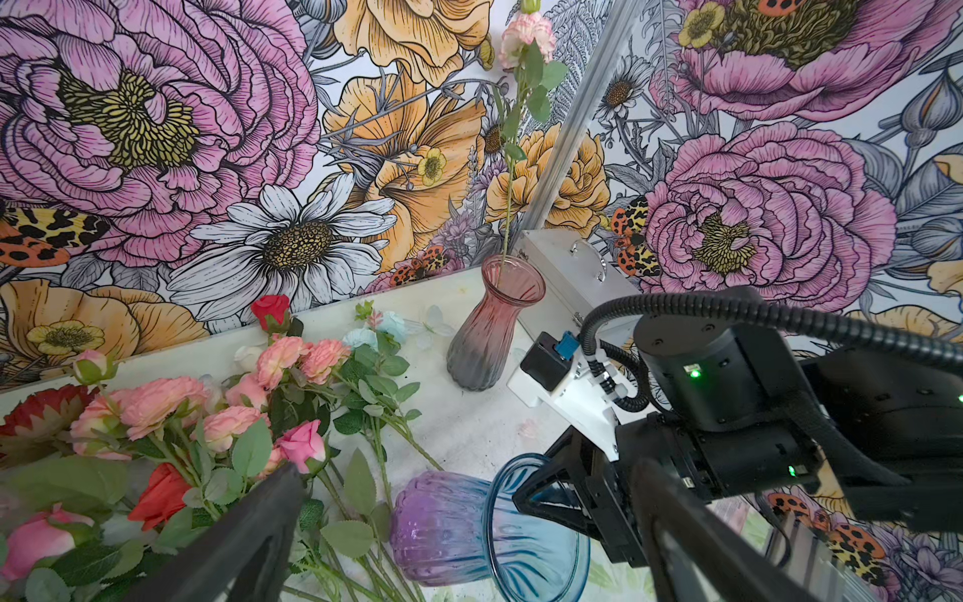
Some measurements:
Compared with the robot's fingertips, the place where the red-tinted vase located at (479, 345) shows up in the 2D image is higher.
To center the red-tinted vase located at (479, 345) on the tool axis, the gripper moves 1.4 centimeters right and 22.8 centimeters down.
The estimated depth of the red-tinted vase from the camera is 54.0 centimeters.
